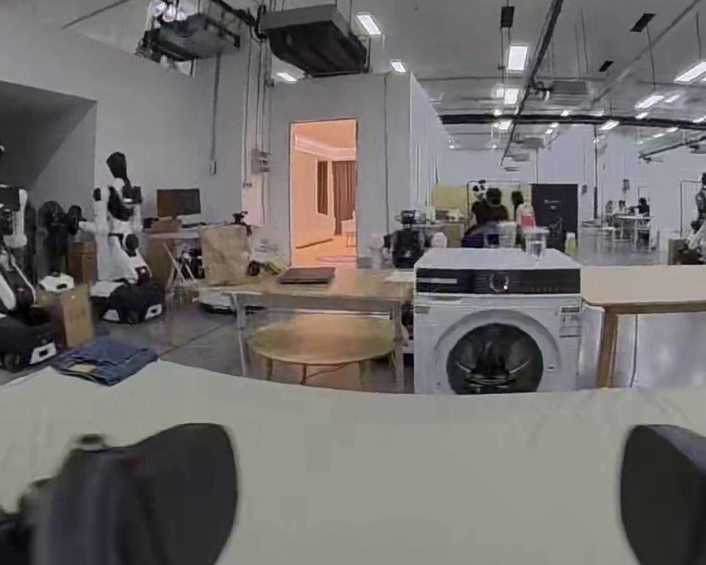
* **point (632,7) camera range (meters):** 6.064
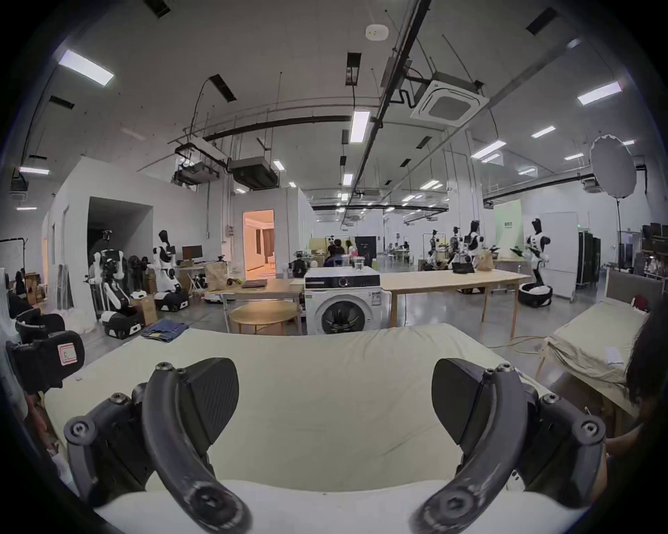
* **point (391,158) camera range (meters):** 8.022
